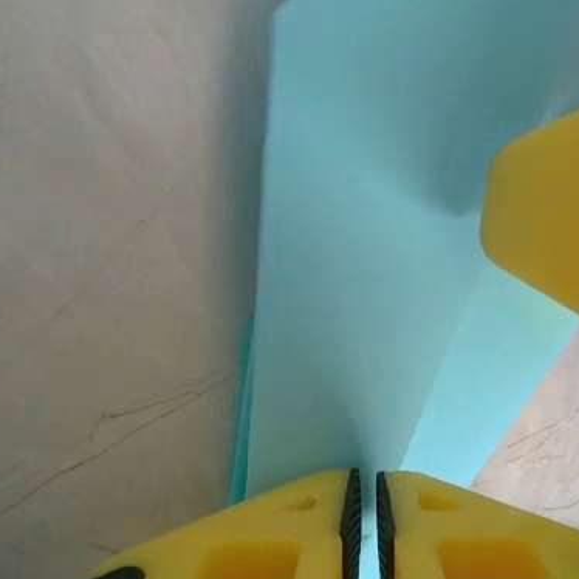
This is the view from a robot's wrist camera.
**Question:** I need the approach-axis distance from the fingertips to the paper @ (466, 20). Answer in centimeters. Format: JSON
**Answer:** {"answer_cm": 4.0}

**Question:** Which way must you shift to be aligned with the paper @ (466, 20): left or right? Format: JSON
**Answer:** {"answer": "right"}

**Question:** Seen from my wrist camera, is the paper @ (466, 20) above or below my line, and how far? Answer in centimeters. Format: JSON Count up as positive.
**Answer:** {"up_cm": 6.6}

